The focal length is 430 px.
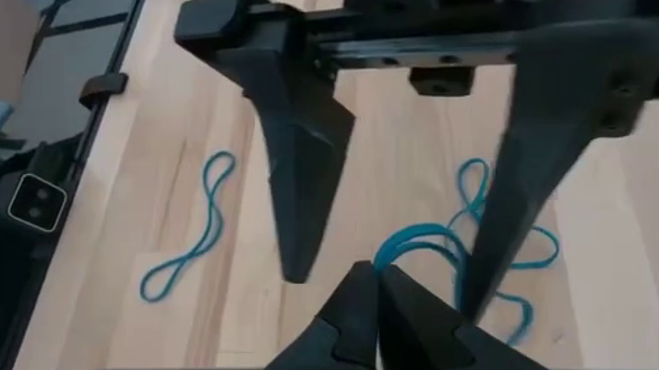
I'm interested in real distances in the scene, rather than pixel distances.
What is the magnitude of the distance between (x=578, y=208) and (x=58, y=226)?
1.406 ft

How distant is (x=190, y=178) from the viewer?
1.249 ft

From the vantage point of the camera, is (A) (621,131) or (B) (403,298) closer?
(B) (403,298)

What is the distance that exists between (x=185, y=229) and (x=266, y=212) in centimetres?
7.3

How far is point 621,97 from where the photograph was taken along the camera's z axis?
0.10m

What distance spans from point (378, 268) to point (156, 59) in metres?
0.46

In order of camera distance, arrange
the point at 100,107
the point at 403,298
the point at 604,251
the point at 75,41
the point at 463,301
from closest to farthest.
1. the point at 403,298
2. the point at 463,301
3. the point at 604,251
4. the point at 100,107
5. the point at 75,41

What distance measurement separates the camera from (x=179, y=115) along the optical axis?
0.42m

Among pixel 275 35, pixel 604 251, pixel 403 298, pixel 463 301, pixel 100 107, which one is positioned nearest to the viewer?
pixel 403 298

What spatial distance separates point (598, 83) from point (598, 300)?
19.9 cm

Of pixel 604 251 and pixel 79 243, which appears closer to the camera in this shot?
pixel 604 251

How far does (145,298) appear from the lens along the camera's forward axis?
0.33m

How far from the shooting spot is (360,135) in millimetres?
350

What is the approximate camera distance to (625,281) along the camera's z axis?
0.24 meters

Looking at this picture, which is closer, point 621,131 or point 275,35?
point 621,131

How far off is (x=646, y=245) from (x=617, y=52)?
21.3 cm

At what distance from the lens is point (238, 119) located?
1.305 ft

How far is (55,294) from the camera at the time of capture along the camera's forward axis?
36.2 cm

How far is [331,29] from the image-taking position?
144 millimetres

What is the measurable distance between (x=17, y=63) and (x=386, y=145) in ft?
7.69

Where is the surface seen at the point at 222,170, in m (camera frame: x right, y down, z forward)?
(-0.093, -0.012, 0.374)

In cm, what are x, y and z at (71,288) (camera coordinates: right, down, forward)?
(-22.0, 8.8, 36.0)

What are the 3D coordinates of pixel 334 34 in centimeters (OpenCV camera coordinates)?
(0.2, -5.1, 14.6)
